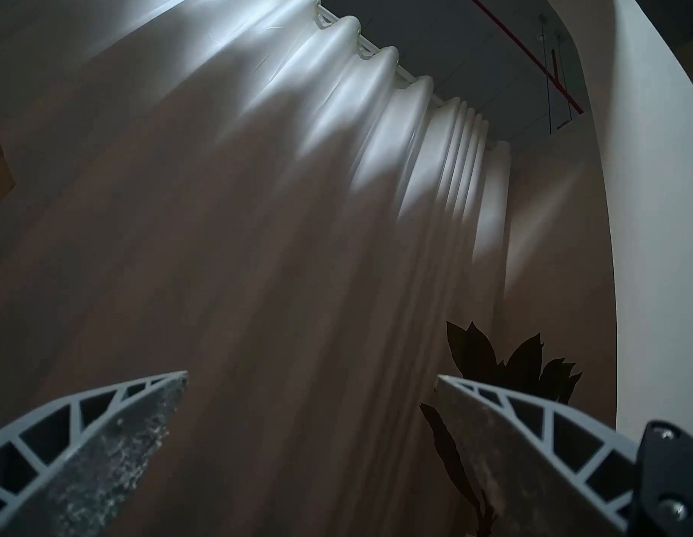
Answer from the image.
Q1. Please give distance of the curtain near (253, 214) from the spot at (470, 263). (Unit: inches)
A1. 35.7in

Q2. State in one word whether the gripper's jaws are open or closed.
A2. Open

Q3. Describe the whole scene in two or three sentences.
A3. The camera looks up at a tall, pale curtain hanging in folds, with light falling across its upper part. A dark-leaved plant stands at the lower right, and a thin red bar runs across the dark ceiling above. The two ribbed fingers of a gripper reach in from the bottom corners.

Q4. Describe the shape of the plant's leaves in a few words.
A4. Broad with pointed tips

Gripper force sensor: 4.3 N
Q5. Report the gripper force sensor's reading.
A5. 4.3 N

